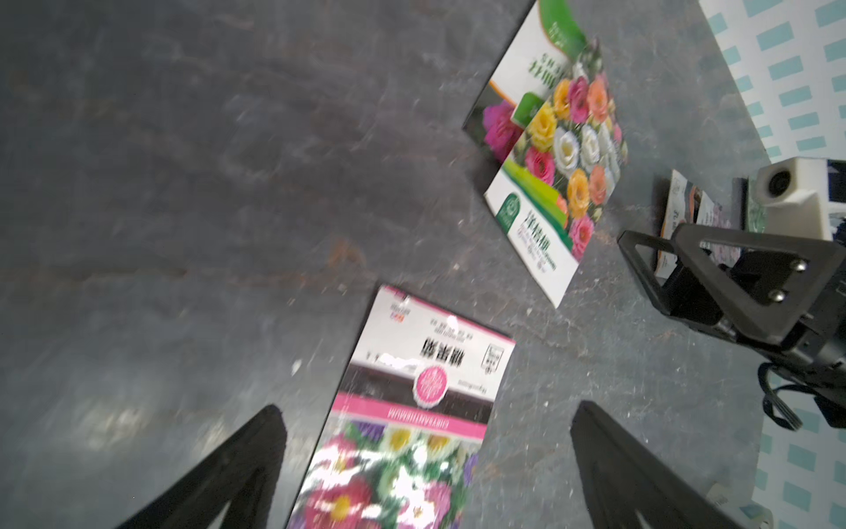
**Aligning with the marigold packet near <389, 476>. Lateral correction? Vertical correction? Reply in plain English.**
The offset is 2.2 cm to the left and 9.7 cm down.

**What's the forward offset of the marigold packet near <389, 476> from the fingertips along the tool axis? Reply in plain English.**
About 3.7 cm, forward only.

